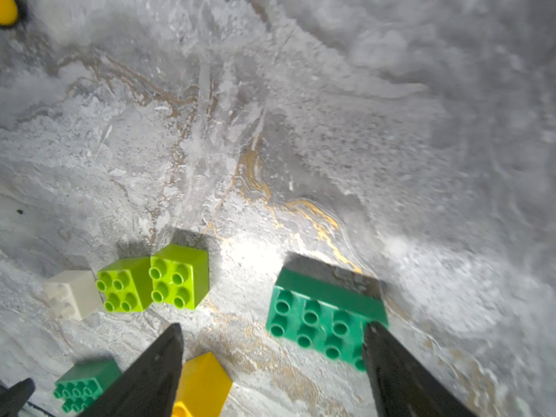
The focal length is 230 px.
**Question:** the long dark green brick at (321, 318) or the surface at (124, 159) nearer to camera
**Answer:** the long dark green brick at (321, 318)

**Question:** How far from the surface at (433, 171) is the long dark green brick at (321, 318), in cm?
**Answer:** approximately 9.1 centimetres

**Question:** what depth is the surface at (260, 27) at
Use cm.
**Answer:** approximately 11.6 centimetres

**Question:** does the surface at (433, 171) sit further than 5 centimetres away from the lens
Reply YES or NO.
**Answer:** YES

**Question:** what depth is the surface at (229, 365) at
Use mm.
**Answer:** approximately 186 millimetres

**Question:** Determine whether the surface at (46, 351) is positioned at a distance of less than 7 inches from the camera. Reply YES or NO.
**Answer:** NO

